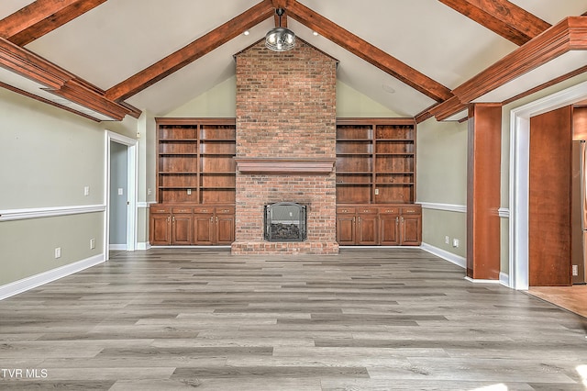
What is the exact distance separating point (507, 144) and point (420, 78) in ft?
5.20

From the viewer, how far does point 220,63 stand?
6562mm

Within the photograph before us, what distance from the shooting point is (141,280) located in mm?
4480

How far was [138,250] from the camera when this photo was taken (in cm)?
682

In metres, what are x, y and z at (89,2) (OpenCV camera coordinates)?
(-1.91, -1.81, 3.37)

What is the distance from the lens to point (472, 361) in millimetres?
2336

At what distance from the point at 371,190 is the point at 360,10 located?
377 cm

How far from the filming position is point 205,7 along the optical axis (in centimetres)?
474

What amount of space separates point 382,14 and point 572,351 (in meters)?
3.97

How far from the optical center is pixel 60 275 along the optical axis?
460 centimetres

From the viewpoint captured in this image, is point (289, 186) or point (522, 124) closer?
point (522, 124)

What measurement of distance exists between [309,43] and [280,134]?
68.9 inches

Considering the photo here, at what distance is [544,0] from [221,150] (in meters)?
5.80

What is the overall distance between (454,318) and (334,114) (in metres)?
4.42

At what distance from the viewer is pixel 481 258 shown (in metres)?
4.52

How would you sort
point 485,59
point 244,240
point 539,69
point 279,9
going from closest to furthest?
1. point 539,69
2. point 485,59
3. point 279,9
4. point 244,240

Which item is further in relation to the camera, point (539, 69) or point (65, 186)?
point (65, 186)

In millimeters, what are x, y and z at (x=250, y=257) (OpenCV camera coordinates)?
(-723, 1049, 6102)

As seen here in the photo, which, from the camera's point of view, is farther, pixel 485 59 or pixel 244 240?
pixel 244 240

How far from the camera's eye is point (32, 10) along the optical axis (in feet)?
10.5

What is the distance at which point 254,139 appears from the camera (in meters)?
6.60

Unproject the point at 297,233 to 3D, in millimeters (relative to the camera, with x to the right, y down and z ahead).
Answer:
(75, 696, 6582)

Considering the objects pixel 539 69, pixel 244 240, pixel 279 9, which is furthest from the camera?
pixel 244 240
